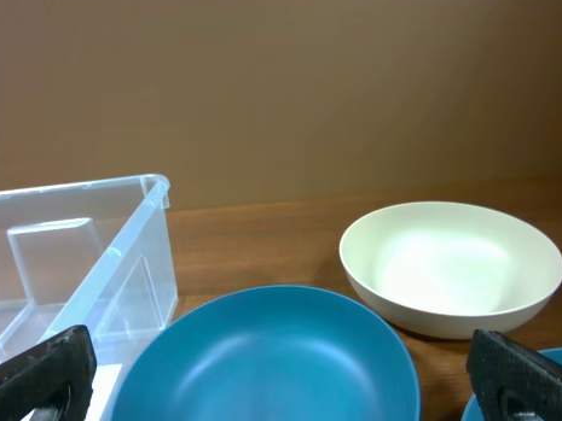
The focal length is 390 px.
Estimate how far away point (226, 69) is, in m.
0.552
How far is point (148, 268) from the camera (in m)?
0.344
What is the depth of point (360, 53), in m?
0.545
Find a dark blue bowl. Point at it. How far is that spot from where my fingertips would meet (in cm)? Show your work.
Where the fingertips would meet: at (290, 346), depth: about 9.5 cm
Dark blue bowl: at (270, 361), depth: about 32.7 cm
Forward = object depth - fingertip depth = 32.7 - 9.5 = 23.2 cm
Right of the fingertips: about -1.8 cm
Down from the fingertips: about 9.8 cm
Straight-line distance = sqrt(forward^2 + right^2 + down^2) = sqrt(23.2^2 + (-1.8)^2 + 9.8^2) = 25.2 cm
